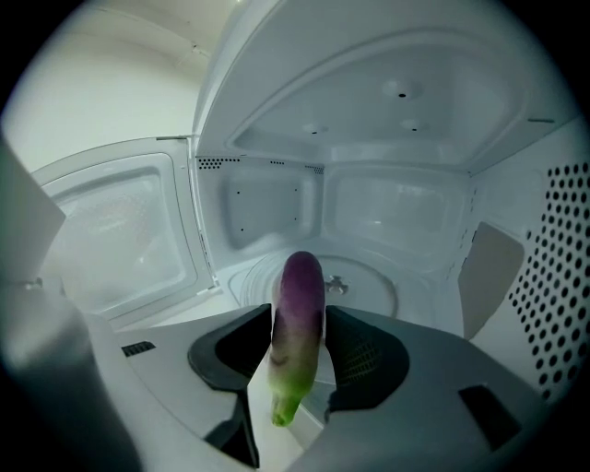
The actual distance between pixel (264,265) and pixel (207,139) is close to 19.2 centimetres.
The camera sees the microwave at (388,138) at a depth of 14.2 centimetres.
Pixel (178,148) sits 12.9 centimetres from the camera.
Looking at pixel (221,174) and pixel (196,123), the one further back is pixel (221,174).
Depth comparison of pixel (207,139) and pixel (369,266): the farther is pixel (369,266).
